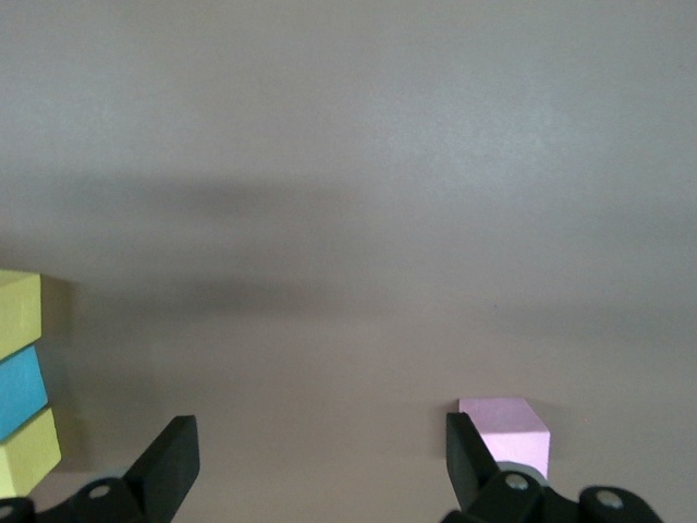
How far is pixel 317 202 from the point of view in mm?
373

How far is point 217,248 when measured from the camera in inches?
15.02

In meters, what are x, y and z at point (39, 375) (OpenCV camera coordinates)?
(-0.302, 0.109, 0.404)

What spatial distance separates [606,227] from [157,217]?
40.4 centimetres

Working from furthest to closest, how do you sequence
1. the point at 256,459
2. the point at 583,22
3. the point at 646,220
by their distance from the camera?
1. the point at 256,459
2. the point at 646,220
3. the point at 583,22

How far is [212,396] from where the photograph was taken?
0.414 metres

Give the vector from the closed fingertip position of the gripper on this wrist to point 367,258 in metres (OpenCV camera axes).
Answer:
(0.026, -0.064, 0.221)

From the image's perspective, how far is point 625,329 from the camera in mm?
400

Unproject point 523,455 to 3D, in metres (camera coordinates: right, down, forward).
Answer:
(0.150, 0.168, 0.364)

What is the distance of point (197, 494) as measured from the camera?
438 millimetres

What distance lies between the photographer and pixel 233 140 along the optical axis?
0.361 m

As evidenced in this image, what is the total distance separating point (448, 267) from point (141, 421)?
33.9 centimetres

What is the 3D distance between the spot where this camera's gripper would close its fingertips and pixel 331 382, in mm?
254

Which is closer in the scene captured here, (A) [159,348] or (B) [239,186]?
(B) [239,186]

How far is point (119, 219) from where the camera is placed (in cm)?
37.6

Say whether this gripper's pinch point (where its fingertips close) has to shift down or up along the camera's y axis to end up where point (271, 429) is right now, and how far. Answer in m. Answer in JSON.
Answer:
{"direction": "down", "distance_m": 0.108}

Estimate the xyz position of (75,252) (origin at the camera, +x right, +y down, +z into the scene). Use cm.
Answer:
(-25.2, -1.0, 38.2)

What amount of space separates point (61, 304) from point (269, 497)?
28.3 centimetres

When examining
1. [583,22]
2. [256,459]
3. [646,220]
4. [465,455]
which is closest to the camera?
[465,455]

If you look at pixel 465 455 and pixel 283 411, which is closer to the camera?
pixel 465 455

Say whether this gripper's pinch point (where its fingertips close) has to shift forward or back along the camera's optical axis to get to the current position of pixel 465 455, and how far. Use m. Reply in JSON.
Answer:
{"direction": "back", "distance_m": 0.041}

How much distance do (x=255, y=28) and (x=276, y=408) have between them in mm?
343

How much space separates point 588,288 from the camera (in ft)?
1.284

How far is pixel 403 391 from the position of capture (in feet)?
1.357

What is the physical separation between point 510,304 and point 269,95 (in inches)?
11.24

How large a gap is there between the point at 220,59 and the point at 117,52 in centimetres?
8.6

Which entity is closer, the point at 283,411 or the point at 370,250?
the point at 370,250
